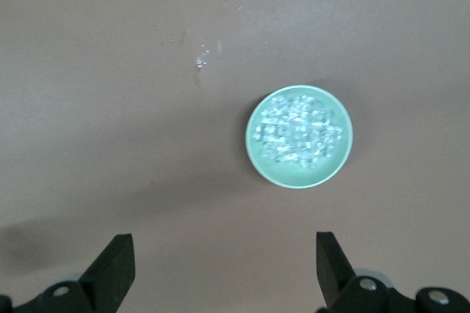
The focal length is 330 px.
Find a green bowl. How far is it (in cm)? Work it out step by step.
Location: (288, 174)
Edge pixels: (246, 137), (352, 137)
Span in pixels = 352 - 246 = 106 px
True span: about 13.8 cm
Distance from the camera = focal length * true span / span in pixels = 330 * 13.8 / 106 = 43.0 cm
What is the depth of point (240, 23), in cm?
45.2
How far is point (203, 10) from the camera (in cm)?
44.8
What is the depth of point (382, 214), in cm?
49.5
